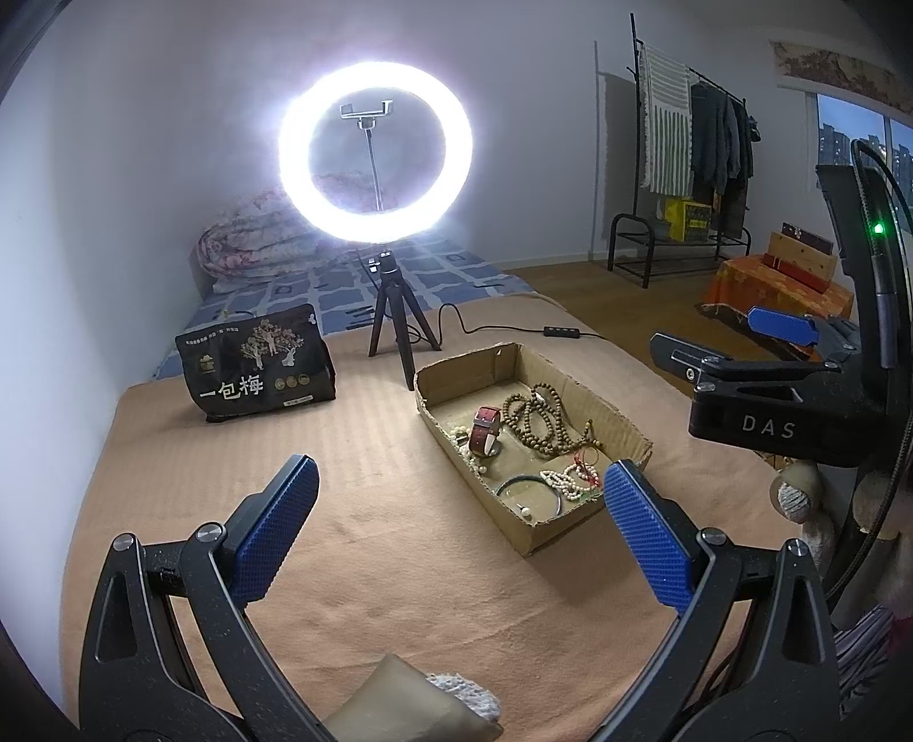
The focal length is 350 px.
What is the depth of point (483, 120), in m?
1.504
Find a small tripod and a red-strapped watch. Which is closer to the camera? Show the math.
Small tripod: at (389, 271), depth ≈ 49.4 cm
Red-strapped watch: at (484, 428), depth ≈ 36.1 cm
Comparison: 36.1 < 49.4
Closer to the camera: red-strapped watch
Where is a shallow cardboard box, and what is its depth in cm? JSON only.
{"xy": [618, 420], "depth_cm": 35.5}
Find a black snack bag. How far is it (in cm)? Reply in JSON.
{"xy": [257, 366], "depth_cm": 45.0}
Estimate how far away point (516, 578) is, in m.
0.266
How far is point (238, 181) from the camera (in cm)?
117.5
